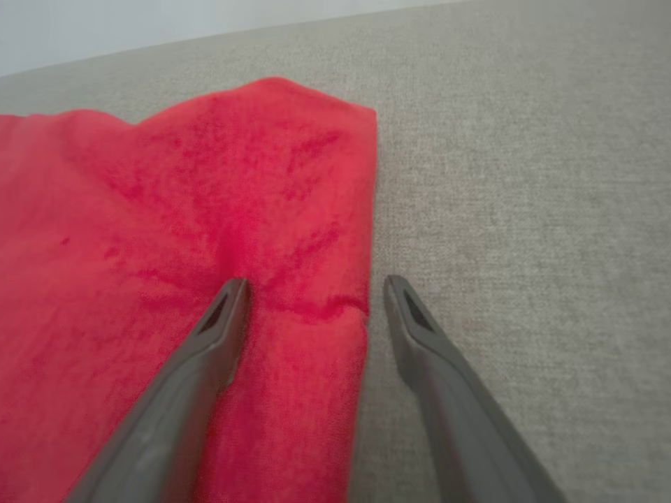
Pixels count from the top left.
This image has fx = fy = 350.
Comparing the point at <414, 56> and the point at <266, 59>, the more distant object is the point at <266, 59>.
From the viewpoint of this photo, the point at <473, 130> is 15 centimeters away.
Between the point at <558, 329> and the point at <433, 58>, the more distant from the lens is the point at <433, 58>.
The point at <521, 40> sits 20 centimeters from the camera.
